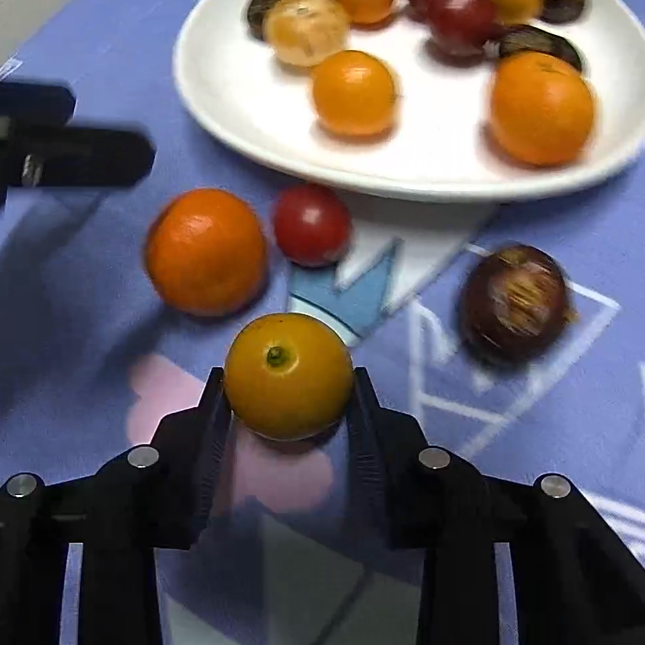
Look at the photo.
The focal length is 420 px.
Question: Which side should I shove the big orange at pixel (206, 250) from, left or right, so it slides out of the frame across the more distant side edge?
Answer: Left.

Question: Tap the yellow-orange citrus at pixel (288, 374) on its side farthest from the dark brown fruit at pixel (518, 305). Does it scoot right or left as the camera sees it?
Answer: Right.

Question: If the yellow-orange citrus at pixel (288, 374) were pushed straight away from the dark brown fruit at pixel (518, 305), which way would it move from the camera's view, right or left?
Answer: Left.

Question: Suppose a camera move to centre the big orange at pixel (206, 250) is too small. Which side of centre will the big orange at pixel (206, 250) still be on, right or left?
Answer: Left.

